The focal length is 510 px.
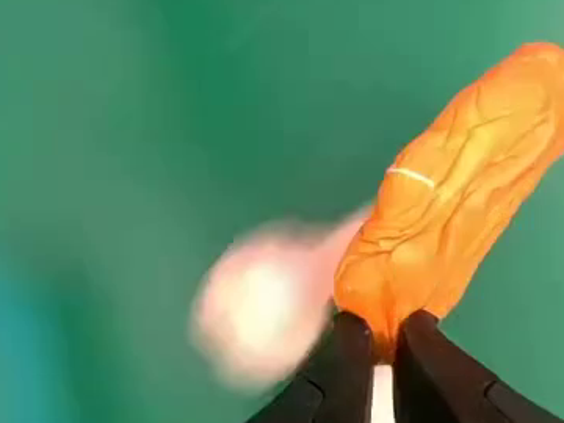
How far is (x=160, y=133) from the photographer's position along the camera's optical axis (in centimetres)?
20.4

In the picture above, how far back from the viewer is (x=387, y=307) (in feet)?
0.336

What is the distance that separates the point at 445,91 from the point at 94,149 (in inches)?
5.51

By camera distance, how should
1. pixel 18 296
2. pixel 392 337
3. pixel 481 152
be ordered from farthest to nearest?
pixel 18 296 > pixel 481 152 > pixel 392 337

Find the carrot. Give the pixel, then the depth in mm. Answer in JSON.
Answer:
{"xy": [469, 174], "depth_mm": 119}

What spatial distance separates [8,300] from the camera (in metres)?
0.187

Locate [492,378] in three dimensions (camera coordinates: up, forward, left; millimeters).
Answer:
(-24, 70, -31)

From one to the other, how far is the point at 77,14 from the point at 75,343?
0.427 feet

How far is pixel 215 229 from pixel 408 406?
123 mm

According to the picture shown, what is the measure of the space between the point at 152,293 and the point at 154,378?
0.030 metres

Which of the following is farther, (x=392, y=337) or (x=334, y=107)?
(x=334, y=107)

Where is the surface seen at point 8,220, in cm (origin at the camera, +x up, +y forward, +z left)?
(-0.4, 19.6, 9.9)

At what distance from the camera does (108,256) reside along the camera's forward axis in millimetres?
191

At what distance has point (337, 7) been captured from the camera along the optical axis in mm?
216

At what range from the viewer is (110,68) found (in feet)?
0.693

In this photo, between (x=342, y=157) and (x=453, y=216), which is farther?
(x=342, y=157)

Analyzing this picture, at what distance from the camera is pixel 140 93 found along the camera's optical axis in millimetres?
208

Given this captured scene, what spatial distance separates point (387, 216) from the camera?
0.371ft
